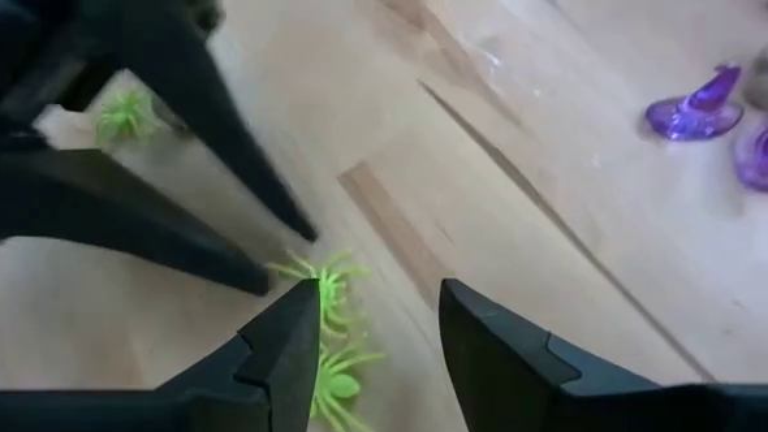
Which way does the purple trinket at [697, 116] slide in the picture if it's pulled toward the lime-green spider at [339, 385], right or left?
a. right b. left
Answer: b.
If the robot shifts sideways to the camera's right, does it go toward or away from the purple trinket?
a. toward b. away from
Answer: a.
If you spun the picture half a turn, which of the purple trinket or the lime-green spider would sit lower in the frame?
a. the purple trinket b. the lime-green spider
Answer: a.
